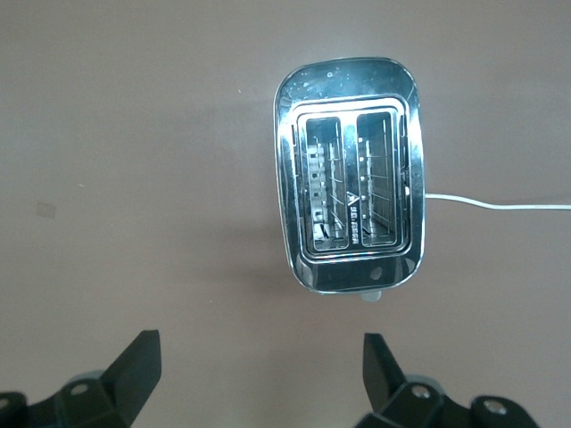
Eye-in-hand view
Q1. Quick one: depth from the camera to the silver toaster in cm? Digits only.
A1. 35.9

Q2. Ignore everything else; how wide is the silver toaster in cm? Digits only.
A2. 15.2

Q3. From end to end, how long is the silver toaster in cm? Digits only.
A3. 24.6

